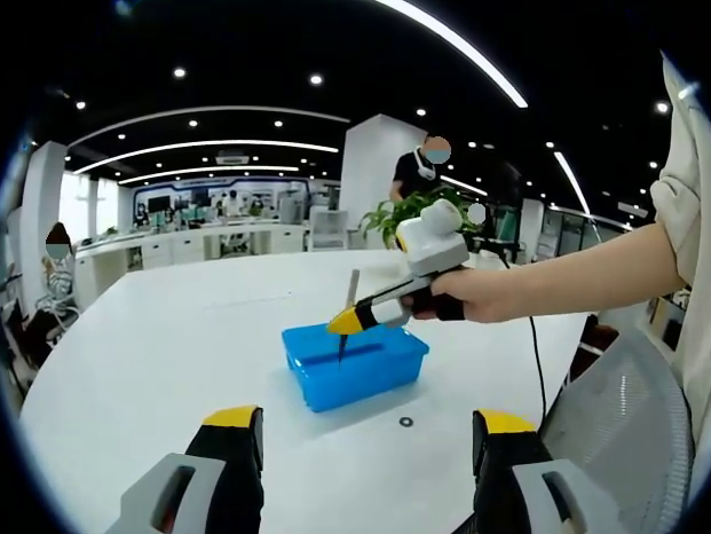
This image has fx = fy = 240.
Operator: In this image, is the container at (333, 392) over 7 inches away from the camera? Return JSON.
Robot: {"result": true}
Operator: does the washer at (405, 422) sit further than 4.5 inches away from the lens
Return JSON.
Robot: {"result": true}
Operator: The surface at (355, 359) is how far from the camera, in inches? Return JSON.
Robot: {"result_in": 13.4}
